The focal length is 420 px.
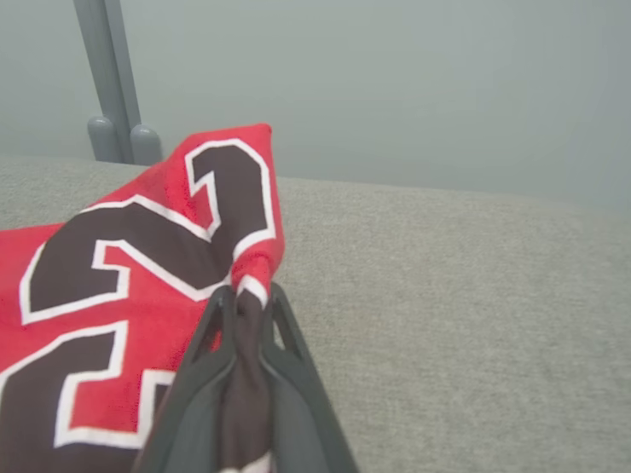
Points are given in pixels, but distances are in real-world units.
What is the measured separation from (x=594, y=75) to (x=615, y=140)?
0.296ft

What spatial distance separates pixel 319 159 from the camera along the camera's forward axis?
1.847 ft

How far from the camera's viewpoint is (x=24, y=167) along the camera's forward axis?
272 millimetres

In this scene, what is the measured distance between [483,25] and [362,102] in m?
0.137

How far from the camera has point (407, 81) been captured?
1.638 feet

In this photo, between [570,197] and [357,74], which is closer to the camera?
[357,74]

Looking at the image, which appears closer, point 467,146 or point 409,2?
point 409,2

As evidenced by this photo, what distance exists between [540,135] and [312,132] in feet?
0.860

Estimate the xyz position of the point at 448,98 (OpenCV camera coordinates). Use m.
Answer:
(0.145, -0.155, 0.513)

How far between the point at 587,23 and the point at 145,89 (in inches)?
18.72

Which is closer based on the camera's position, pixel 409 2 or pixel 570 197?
pixel 409 2

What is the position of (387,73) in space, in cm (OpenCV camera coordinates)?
(7.7, -17.9, 49.4)

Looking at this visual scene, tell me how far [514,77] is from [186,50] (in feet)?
1.184

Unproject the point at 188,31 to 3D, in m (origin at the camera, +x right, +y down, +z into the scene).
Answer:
(-0.141, -0.229, 0.459)

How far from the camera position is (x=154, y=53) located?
18.65 inches

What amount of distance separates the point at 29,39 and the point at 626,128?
704 mm

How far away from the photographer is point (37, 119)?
534mm

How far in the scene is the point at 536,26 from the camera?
1.528 ft

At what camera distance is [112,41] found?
467 millimetres

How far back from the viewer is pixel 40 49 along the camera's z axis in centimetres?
47.6

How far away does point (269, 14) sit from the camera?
0.452 meters
